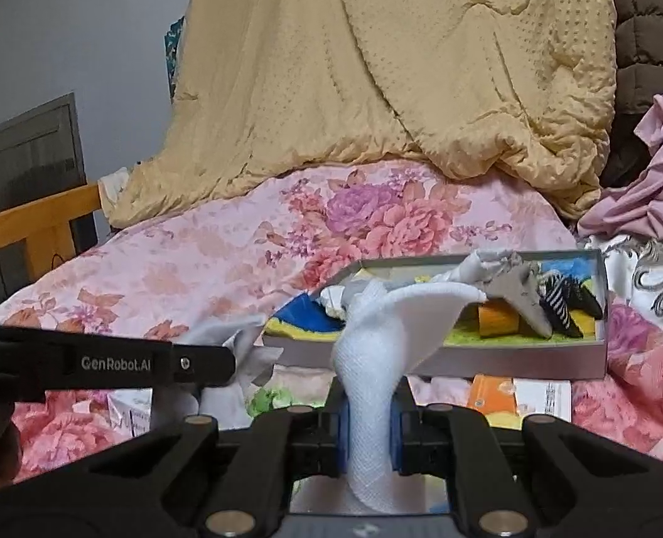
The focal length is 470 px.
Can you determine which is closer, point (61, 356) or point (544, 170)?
point (61, 356)

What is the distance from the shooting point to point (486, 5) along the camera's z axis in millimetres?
974

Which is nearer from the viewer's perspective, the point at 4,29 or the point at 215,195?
the point at 215,195

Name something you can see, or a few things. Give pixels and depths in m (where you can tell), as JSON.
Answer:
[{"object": "grey sock", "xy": [253, 342]}, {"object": "white sock", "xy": [394, 330], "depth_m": 0.126}]

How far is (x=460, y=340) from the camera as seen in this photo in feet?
1.535

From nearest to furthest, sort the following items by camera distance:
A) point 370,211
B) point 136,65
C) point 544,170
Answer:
point 544,170
point 370,211
point 136,65

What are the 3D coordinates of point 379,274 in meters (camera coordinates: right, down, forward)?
(0.072, 0.008, 0.697)

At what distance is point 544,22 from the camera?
2.655 feet

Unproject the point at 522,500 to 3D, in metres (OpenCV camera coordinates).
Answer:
(0.027, 0.034, 0.058)

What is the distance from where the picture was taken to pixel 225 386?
233 mm

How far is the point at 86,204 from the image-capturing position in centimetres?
87.5

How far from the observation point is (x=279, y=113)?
40.27 inches

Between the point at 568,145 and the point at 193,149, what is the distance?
90.7 cm

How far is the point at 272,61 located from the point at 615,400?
1.031 meters

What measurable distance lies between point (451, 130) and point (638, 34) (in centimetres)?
41.1

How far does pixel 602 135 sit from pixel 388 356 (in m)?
0.798

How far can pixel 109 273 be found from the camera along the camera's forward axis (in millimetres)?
611

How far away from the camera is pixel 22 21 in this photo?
1.528m
